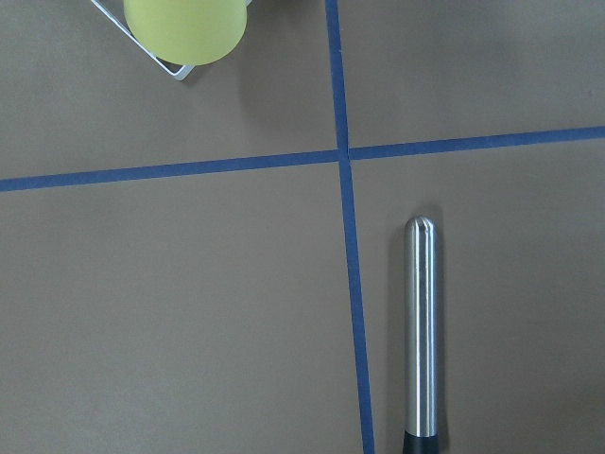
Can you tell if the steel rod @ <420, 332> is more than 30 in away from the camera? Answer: no
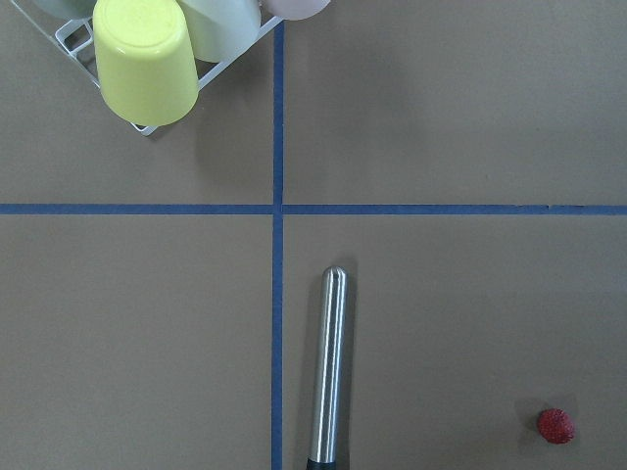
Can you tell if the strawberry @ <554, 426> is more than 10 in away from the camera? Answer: yes
